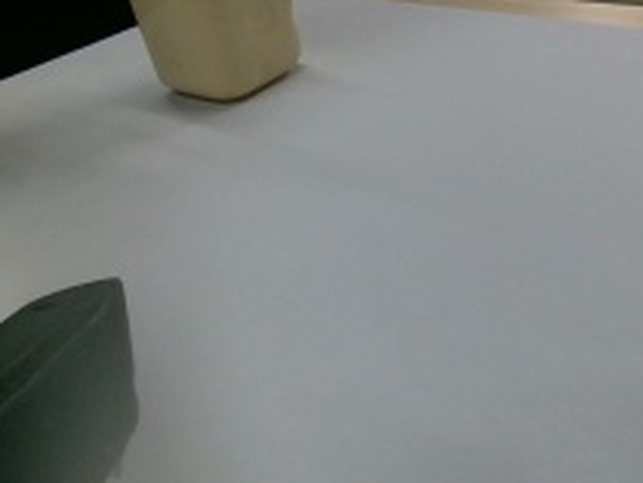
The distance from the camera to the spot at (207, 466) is 21 cm.
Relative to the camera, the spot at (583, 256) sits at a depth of 25 cm.
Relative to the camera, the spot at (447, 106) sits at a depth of 39 cm.
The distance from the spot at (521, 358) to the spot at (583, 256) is 6 cm.
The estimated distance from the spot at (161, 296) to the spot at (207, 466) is 10 cm.
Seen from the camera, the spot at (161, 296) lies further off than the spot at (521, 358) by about 7 cm.
